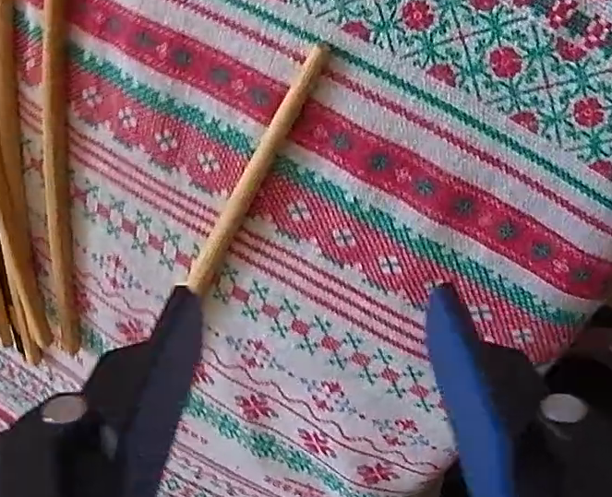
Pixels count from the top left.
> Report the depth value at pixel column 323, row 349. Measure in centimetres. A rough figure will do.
19 cm
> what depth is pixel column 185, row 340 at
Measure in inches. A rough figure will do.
4 in
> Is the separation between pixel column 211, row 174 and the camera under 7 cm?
no
